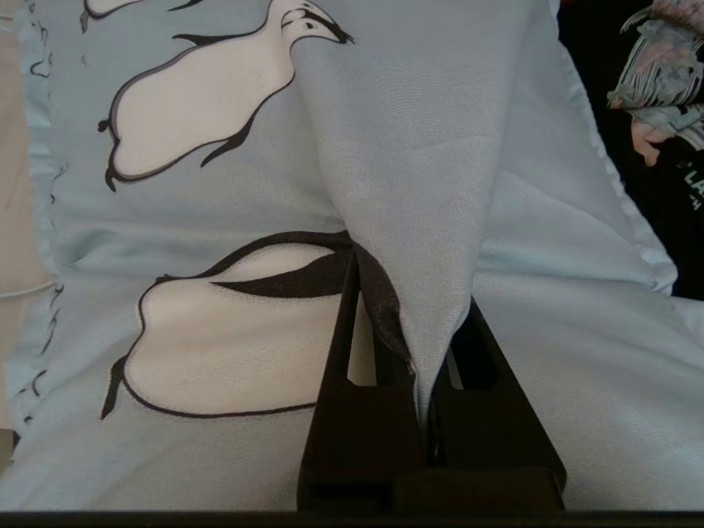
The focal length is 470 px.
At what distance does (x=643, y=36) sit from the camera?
1.287 feet

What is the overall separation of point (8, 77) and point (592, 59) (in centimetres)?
50.0

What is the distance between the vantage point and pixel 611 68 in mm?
393

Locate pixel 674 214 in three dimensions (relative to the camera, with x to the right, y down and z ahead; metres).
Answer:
(0.278, -0.043, 0.398)

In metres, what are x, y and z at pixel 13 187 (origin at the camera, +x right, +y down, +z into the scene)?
(-0.272, -0.062, 0.388)

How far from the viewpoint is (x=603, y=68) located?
1.299 ft

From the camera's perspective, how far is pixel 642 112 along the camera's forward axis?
0.403 metres

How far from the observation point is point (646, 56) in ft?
1.276

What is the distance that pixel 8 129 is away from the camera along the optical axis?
0.399 metres

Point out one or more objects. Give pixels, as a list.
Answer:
- penguin pillow (205, 221)

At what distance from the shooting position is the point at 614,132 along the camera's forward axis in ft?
1.340

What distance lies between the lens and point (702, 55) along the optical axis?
1.278ft
